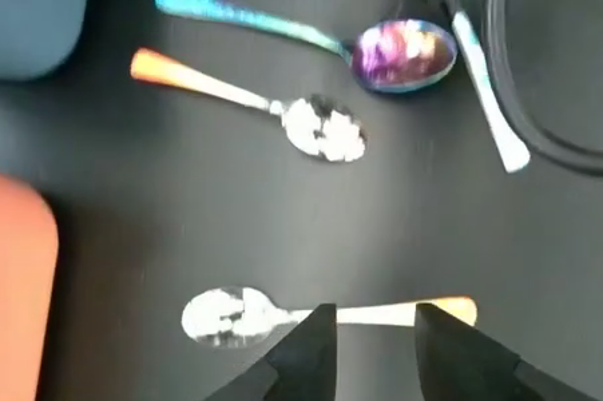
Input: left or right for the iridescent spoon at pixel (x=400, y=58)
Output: right
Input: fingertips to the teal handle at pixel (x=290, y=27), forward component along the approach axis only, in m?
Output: 0.213
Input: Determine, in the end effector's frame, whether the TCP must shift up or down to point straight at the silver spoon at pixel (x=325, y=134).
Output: up
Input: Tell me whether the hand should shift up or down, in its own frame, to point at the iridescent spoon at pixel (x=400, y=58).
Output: up
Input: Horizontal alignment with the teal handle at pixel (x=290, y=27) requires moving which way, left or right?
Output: left
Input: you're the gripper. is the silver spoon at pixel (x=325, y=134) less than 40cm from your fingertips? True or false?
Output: True
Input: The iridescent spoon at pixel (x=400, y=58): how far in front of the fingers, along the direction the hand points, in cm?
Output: 16.8
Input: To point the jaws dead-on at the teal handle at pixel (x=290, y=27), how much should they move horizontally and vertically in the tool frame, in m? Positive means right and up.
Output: (-0.039, 0.092)
